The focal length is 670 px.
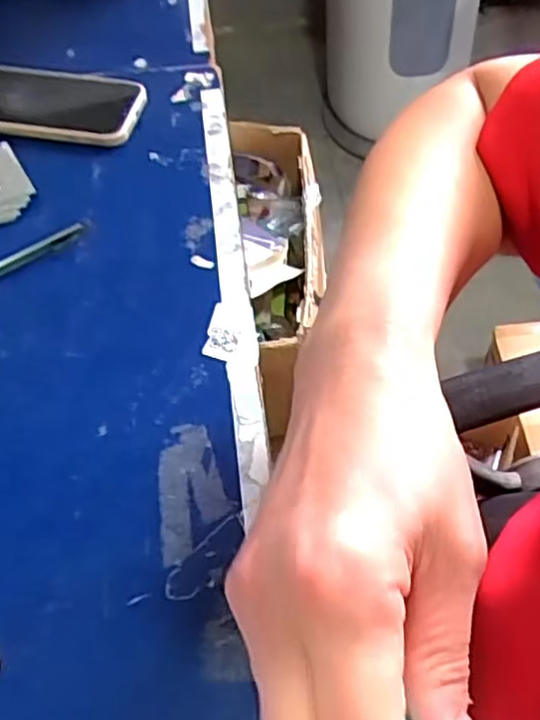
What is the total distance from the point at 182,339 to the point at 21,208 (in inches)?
7.31

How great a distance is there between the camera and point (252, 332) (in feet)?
1.59

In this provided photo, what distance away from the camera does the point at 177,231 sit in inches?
21.61

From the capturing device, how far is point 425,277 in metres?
0.24

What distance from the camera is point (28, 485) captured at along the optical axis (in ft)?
1.43

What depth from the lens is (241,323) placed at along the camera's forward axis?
0.49 meters

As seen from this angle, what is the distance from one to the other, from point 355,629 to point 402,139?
0.768 ft

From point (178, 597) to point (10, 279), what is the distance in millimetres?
277

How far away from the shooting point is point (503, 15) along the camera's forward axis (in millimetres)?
2025

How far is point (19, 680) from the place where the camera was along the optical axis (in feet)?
1.21

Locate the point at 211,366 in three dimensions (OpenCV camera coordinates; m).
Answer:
(-0.034, 0.006, 0.471)

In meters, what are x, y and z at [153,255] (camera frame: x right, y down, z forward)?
(-0.082, -0.079, 0.543)

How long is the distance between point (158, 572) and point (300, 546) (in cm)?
25.4

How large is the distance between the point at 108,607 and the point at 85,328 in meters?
0.20

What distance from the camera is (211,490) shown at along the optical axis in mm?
418

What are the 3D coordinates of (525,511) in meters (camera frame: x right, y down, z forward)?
(0.204, 0.120, 0.496)

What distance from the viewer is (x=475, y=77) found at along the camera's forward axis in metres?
0.33

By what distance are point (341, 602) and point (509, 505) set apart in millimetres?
570
